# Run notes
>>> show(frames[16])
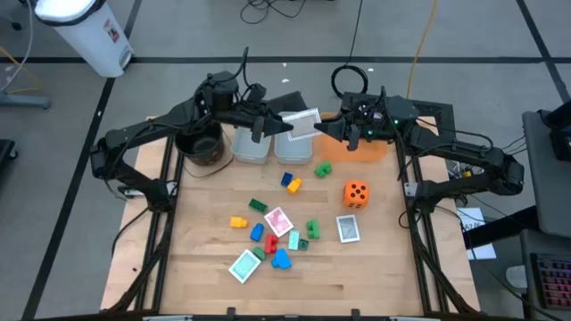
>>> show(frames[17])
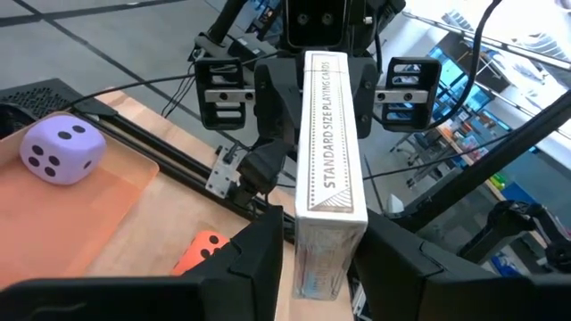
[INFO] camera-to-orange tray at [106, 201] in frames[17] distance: 0.49 m
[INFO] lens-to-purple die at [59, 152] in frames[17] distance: 0.42 m
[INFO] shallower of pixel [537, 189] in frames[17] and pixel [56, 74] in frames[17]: pixel [56, 74] in frames[17]
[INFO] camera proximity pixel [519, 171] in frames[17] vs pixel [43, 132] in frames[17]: pixel [43, 132] in frames[17]
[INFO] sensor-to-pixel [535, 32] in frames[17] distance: 3.65 m
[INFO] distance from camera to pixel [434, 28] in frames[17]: 4.61 m
